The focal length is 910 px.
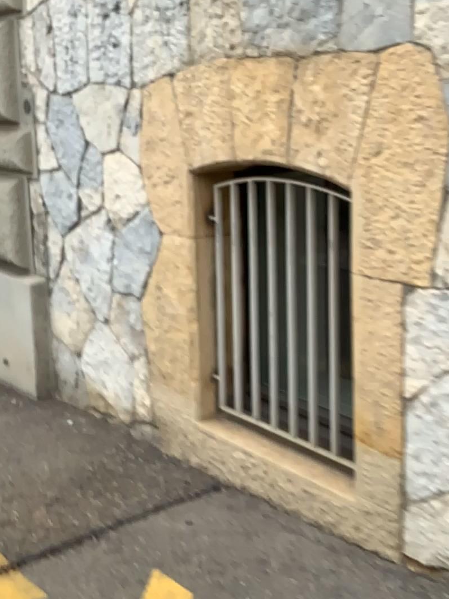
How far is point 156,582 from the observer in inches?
106

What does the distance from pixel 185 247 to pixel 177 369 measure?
1.70ft

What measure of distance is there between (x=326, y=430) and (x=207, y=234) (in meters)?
0.88

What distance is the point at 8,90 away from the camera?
4.55 m

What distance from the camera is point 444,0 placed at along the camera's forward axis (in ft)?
7.74

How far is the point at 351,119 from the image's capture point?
8.80 feet

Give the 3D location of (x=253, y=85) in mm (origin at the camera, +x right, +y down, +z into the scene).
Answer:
(100, -719, 3037)

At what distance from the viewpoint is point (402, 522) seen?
2.79 metres

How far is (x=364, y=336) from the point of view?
2785 millimetres

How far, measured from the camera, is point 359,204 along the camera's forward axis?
271cm

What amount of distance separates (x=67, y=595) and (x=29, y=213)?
2222 mm

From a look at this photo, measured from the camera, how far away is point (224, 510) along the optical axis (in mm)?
3331

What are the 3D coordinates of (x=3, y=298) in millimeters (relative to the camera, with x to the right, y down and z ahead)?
(-1148, -7, 4742)

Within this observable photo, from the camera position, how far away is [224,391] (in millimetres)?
3664

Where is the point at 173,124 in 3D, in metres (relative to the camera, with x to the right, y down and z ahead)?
(-0.19, -0.67, 3.44)
